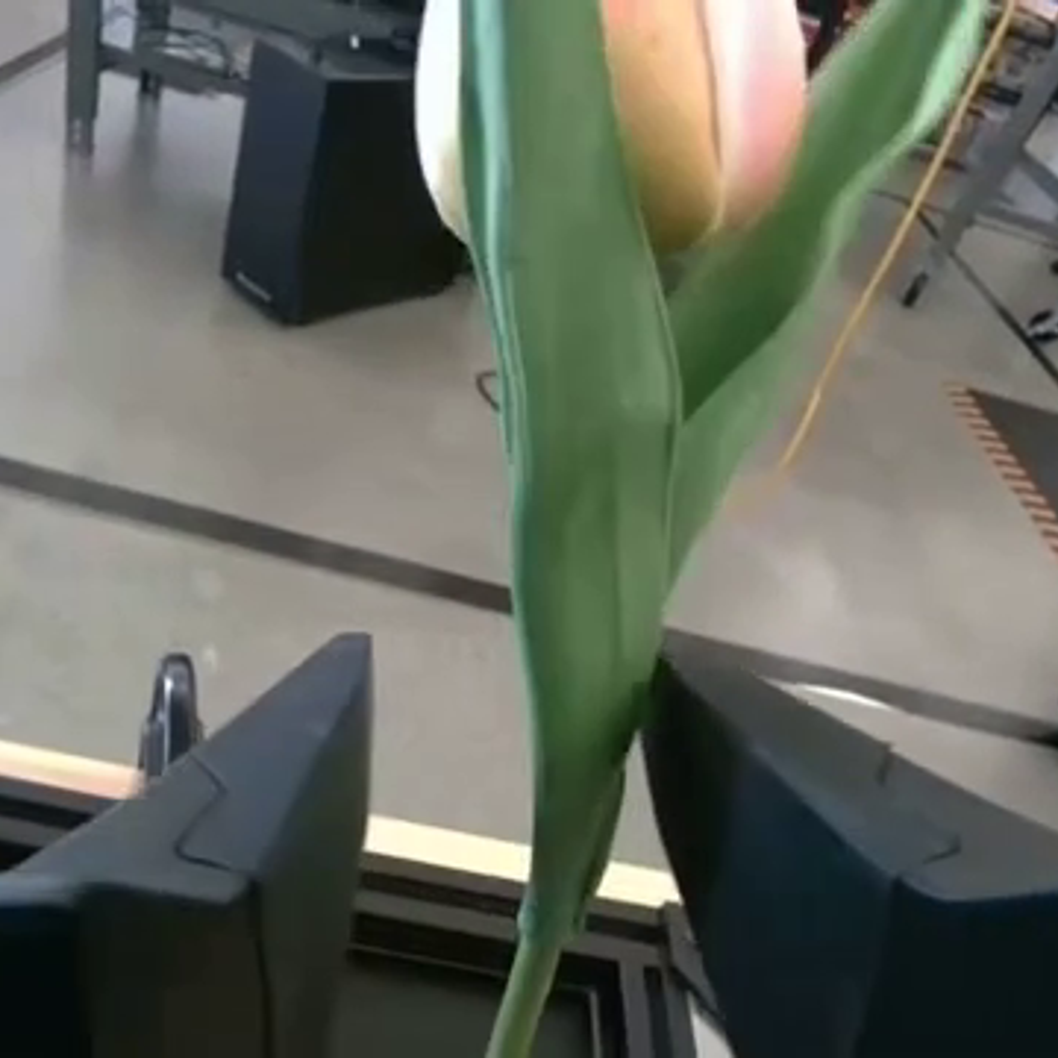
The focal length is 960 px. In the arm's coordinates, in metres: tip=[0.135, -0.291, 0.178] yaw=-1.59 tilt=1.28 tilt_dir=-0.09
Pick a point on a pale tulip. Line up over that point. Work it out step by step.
Pale tulip: at (683, 119)
Spot straight below the gripper: (529, 683)
Gap right in the image ≈ -0.006 m (measured parallel to the ground, though from here the point appears right of the landing spot)
Gap up in the image ≈ 0.007 m
Image right, in the arm's axes = (cos(yaw), sin(yaw)) = (cos(-1.59), sin(-1.59)) = (-0.019, -1.000)
Image up, in the arm's axes = (-sin(yaw), cos(yaw)) = (1.000, -0.019)
Move = gap right * image right + gap up * image up = -0.006 * (-0.019, -1.000) + 0.007 * (1.000, -0.019) = (0.007, 0.006) m
Goal = tip + move = (0.135, -0.291) + (0.007, 0.006) = (0.142, -0.285) m
Length of the move = sqrt(0.007^2 + 0.006^2) = 0.009 m
Lined up already (within 0.02 m)? 0.009 < 0.02, so yes
